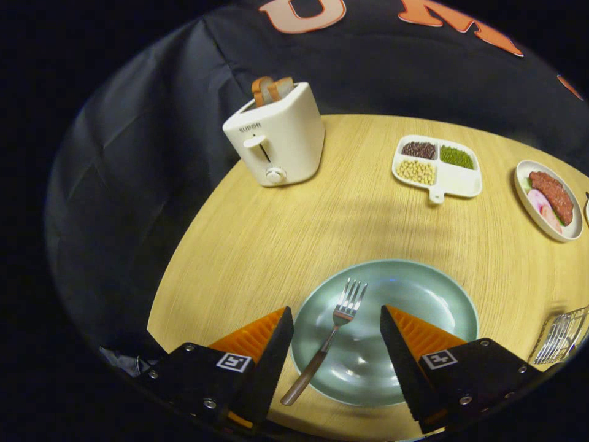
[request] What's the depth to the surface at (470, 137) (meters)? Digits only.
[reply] 0.319
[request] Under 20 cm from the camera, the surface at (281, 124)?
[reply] No
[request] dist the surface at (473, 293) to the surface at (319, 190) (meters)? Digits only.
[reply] 0.320
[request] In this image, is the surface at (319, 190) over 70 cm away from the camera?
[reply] No
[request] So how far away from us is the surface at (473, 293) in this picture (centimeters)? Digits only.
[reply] 16.1
